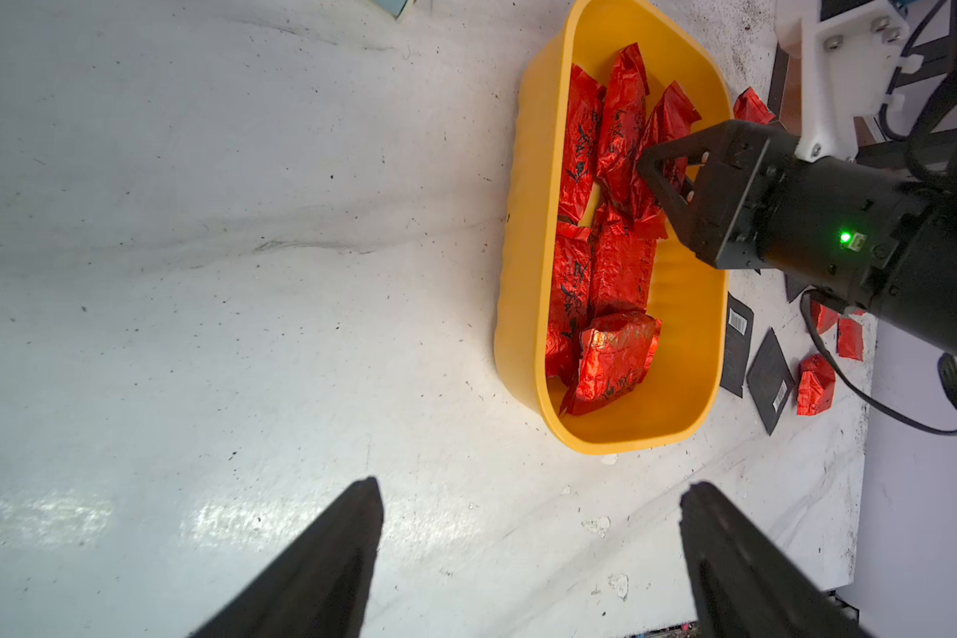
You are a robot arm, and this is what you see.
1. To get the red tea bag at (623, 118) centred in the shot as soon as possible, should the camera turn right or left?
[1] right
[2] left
1
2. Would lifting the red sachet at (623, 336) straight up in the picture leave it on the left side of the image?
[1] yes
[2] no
2
